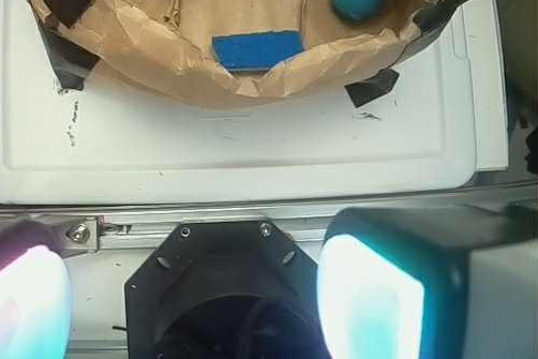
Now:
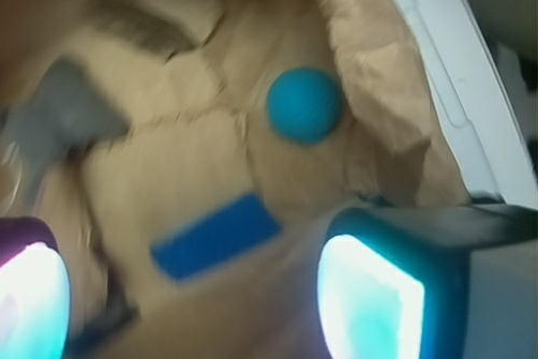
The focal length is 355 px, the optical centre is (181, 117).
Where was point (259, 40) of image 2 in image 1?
out of view
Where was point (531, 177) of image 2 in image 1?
[504, 127]
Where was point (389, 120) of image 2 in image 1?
out of view
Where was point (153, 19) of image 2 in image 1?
out of view
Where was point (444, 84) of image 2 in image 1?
[458, 28]
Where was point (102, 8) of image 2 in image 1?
out of view
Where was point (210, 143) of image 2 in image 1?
out of view
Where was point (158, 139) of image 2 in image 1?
out of view
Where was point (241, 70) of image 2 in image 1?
out of view
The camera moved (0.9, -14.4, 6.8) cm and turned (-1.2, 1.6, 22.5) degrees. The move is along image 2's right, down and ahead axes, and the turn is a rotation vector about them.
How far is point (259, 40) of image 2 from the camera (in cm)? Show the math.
Match in image 1: out of view, so can't triangulate
Depth ≈ 22.0 cm
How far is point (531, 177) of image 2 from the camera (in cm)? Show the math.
Match in image 1: (504, 127)
Lens distortion: too large to triangulate
Depth ≈ 21.8 cm
